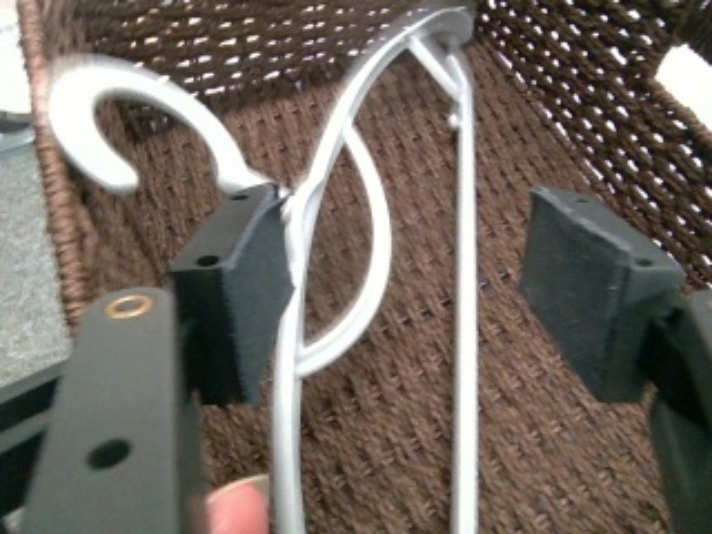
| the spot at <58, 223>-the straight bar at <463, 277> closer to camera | The spot at <58, 223>. |
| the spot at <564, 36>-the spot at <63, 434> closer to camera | The spot at <63, 434>. |
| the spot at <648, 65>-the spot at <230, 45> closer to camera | The spot at <648, 65>. |
